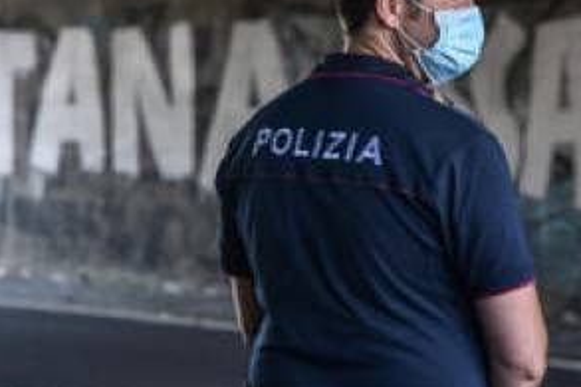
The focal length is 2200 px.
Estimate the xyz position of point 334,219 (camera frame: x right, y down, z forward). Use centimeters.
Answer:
(7, 4, 377)

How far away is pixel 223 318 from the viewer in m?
17.1

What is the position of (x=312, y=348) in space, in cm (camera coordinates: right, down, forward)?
(4, 27, 380)

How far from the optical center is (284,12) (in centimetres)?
1805

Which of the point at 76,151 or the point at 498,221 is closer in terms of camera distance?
the point at 498,221

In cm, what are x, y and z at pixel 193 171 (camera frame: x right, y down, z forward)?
(-83, -19, 1893)

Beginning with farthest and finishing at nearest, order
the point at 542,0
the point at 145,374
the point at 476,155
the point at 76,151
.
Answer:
the point at 76,151 > the point at 542,0 > the point at 145,374 > the point at 476,155

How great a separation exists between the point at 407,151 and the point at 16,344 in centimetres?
1181

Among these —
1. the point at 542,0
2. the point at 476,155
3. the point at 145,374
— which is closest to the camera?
the point at 476,155

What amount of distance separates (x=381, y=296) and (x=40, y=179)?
16.6 meters

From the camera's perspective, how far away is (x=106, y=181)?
64.4ft

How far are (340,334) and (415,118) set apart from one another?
1.30 feet

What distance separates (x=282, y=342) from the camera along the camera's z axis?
12.7 ft

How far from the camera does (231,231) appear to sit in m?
4.08

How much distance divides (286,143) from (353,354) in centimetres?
39

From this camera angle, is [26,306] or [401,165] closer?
[401,165]

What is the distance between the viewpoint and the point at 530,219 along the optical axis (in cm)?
1639

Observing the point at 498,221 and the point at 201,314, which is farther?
the point at 201,314

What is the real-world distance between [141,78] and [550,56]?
4.49 m

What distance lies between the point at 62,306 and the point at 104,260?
1627mm

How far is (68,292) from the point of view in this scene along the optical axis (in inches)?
748

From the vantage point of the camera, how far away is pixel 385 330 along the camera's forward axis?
12.2ft

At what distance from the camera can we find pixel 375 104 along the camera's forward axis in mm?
3735
